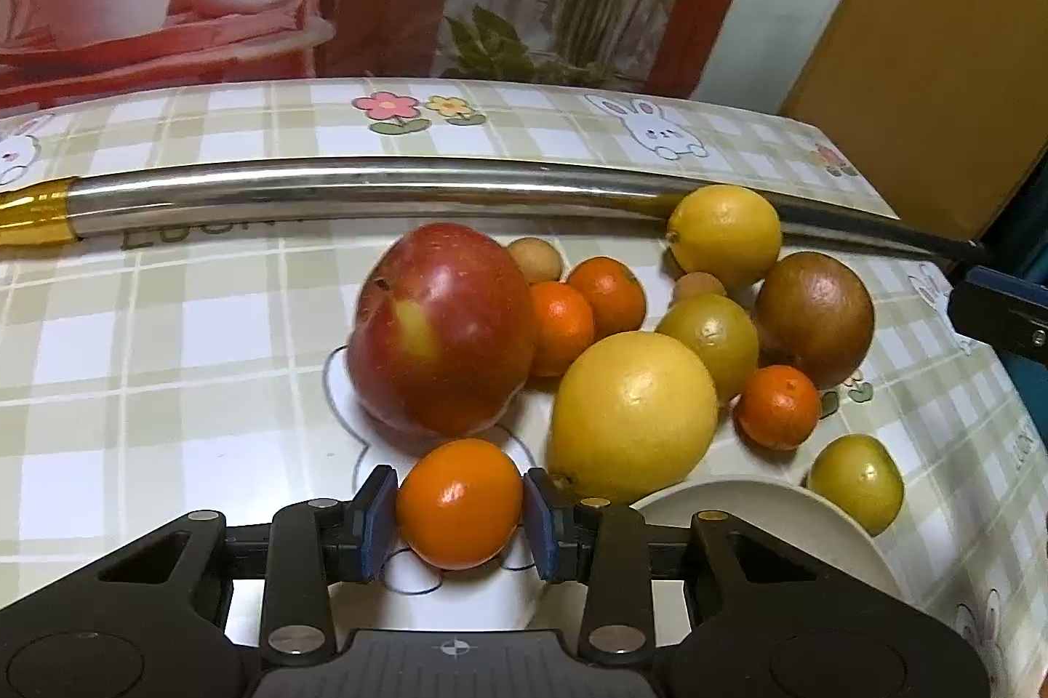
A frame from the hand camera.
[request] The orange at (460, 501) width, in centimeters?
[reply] 3.7 cm
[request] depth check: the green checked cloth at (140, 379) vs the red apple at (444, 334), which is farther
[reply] the green checked cloth
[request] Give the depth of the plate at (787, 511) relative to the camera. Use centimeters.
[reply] 17.1 cm
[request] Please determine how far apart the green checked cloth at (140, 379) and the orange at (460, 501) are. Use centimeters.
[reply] 12.5 cm
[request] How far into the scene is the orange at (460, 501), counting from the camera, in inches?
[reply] 5.4 in
